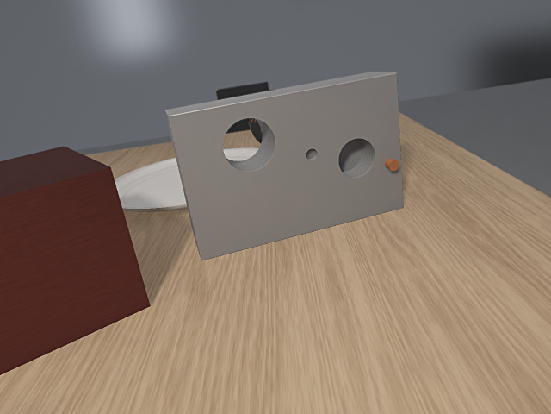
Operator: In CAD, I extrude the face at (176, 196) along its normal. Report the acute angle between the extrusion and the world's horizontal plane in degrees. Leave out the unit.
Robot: 90
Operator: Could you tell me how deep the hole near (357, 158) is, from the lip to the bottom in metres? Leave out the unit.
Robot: 0.021
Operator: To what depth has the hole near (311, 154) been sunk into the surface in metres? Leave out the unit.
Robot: 0.005
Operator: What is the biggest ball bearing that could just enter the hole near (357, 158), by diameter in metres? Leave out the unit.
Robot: 0.029
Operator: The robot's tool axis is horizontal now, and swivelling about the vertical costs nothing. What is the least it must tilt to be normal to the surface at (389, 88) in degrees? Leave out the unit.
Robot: 0
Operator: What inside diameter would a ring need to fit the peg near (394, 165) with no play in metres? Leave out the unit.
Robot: 0.008
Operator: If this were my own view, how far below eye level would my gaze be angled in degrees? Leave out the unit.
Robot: 20
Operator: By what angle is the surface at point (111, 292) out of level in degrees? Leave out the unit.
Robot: 90
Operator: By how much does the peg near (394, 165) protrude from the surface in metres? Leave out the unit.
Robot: 0.006
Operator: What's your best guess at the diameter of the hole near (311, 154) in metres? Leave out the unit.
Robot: 0.008
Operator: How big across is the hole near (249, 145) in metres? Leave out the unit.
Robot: 0.035
